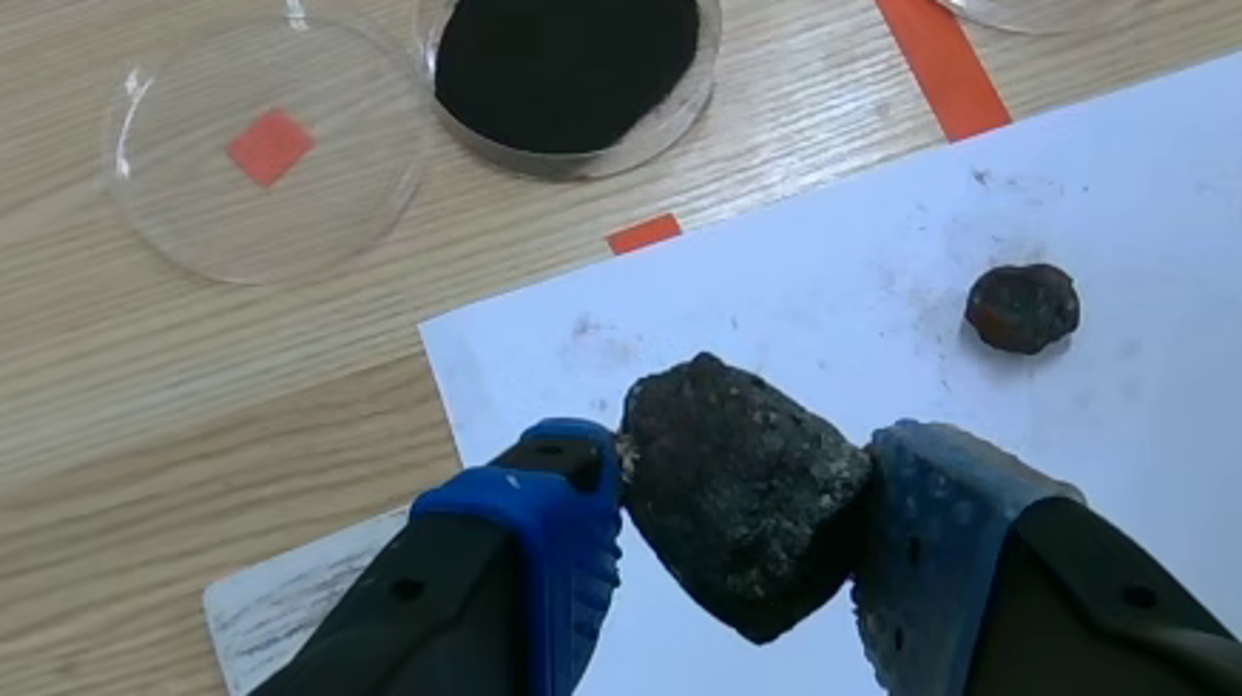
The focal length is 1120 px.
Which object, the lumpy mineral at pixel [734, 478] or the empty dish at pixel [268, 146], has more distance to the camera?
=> empty dish
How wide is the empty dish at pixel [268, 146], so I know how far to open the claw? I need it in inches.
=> 3.6
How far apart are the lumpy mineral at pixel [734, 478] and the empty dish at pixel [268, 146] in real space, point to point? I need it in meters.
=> 0.243
